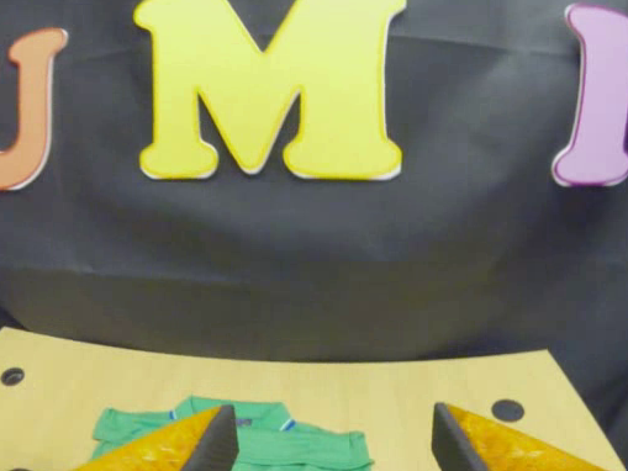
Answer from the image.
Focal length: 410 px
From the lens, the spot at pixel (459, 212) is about 20.1 inches away.
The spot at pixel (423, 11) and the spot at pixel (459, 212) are 12.4 inches apart.
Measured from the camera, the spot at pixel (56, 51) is 17.8 inches away.
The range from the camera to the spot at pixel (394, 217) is 20.4 inches.
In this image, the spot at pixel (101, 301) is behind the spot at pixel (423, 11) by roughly 6.6 inches.
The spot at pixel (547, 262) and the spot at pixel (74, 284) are 30.3 inches apart.
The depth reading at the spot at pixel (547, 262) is 21.2 inches.
